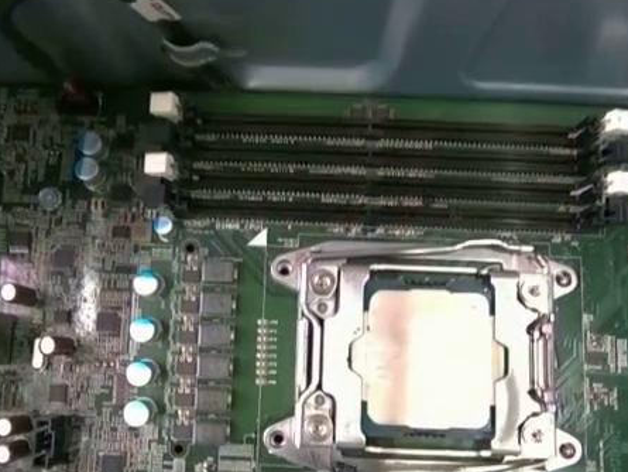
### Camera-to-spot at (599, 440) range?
183 mm

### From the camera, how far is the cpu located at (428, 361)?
178 mm

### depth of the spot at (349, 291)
183 mm

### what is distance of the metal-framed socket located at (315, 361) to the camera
179 mm

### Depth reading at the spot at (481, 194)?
195 mm

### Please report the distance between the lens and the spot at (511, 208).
196 mm

